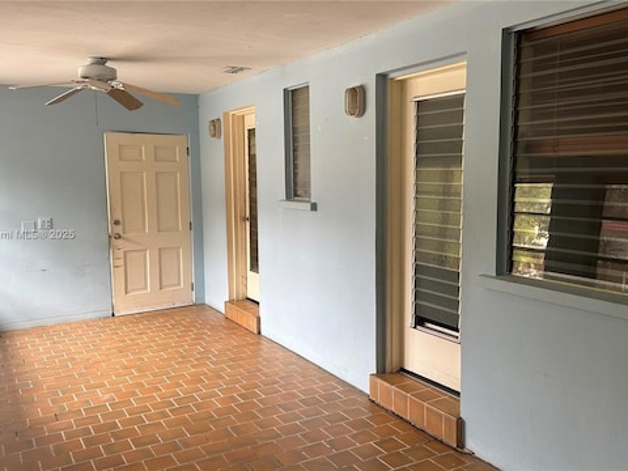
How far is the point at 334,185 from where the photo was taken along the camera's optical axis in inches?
156

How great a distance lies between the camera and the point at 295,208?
4442 millimetres

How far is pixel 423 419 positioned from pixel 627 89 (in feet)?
6.50

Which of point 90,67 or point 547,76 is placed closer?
point 547,76

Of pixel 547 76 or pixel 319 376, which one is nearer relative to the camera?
pixel 547 76

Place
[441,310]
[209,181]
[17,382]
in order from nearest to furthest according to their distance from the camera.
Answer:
[441,310], [17,382], [209,181]

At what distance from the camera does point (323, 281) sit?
418 centimetres

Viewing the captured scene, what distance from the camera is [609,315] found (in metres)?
2.24

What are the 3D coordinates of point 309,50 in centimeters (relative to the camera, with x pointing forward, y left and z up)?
(396, 3, 129)

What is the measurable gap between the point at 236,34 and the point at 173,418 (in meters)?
2.36

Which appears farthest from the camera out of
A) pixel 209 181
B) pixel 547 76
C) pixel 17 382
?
pixel 209 181

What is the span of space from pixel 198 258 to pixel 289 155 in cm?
229

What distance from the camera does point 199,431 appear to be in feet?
10.7

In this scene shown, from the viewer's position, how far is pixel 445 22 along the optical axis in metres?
2.95

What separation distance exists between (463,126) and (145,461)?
2.41 metres

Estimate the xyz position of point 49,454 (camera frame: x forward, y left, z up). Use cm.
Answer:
(302, 140, -116)

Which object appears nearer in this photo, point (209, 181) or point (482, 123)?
point (482, 123)

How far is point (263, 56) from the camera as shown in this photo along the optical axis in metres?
4.17

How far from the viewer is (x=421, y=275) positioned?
3.50 m

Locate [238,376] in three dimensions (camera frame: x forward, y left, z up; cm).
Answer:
(414, 55, -102)

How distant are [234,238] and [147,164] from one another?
4.10 ft

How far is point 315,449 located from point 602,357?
5.02 feet

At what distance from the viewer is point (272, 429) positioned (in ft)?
10.7
